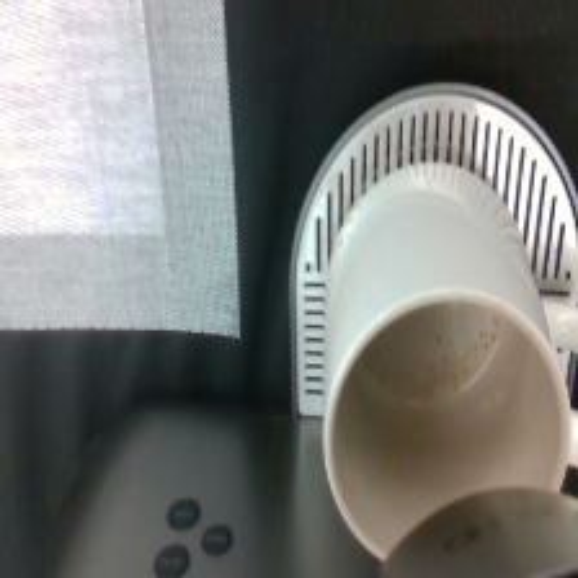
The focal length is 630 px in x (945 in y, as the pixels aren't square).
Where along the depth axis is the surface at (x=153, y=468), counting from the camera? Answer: roughly 33.9 cm
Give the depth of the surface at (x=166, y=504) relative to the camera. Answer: roughly 32.1 cm
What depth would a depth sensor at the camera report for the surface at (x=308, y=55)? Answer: roughly 31.9 cm
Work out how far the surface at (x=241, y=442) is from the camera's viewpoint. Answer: roughly 35.1 cm
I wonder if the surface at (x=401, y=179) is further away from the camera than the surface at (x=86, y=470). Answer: nope
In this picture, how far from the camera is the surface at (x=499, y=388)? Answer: roughly 30.9 cm
